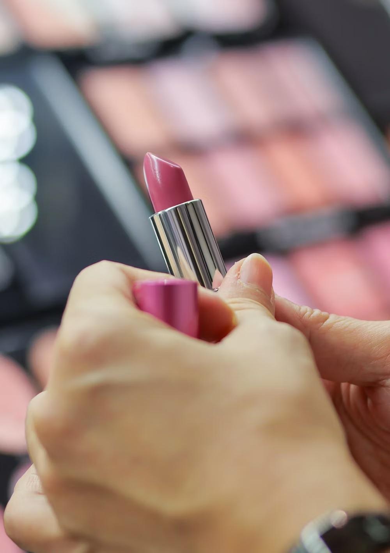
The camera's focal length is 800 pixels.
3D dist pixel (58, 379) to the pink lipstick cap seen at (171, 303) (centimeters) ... 4.3
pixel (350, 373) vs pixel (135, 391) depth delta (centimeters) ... 10.4
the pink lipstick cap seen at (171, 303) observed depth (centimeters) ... 25.3
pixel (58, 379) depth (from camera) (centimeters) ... 23.9
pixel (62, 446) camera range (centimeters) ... 23.7
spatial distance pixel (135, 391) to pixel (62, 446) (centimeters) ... 2.9
